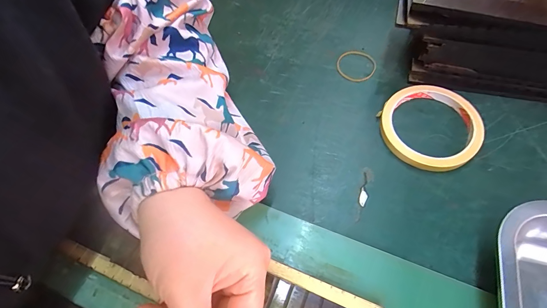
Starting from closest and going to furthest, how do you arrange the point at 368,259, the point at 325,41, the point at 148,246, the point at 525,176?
1. the point at 148,246
2. the point at 368,259
3. the point at 525,176
4. the point at 325,41

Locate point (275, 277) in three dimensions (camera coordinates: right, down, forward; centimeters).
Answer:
(0.1, 9.8, 23.7)

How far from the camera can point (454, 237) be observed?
0.26 meters

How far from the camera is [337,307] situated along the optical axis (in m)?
0.23

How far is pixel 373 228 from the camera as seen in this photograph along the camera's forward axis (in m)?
0.26

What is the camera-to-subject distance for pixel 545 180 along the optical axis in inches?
10.84

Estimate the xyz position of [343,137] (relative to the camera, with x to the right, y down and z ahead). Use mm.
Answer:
(71, -17, 305)

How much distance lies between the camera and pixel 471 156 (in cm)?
28.0

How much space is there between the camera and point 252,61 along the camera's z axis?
361mm

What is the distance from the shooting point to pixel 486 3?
25.7cm

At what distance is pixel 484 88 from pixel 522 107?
4.0 cm

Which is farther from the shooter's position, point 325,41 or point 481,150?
point 325,41

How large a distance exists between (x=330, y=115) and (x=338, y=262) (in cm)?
15.1

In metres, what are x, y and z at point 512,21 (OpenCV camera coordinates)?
(0.202, -0.112, 0.253)

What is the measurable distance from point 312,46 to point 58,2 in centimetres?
26.4

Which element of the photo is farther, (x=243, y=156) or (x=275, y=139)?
(x=275, y=139)

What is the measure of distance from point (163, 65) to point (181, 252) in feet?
0.49

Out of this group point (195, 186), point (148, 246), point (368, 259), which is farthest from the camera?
point (368, 259)

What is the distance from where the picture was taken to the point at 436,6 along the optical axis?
10.38 inches

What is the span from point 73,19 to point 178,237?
0.472 ft

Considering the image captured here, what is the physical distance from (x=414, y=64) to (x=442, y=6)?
0.08m

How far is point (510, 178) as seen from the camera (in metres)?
0.28

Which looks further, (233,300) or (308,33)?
(308,33)
